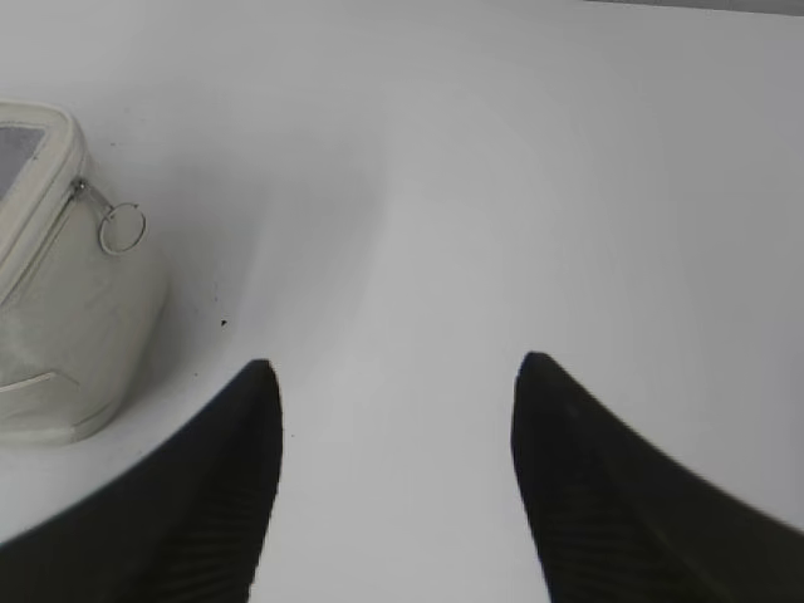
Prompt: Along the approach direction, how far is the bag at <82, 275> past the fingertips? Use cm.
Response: Close to 18.6 cm.

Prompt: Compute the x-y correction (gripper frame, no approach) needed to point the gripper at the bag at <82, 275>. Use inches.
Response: Aligning the claw with the bag at <82, 275> in the tool frame takes 6.1 in to the left and 2.1 in down.

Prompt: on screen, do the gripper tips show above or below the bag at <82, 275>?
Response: In the camera image, the gripper tips are below the bag at <82, 275>.

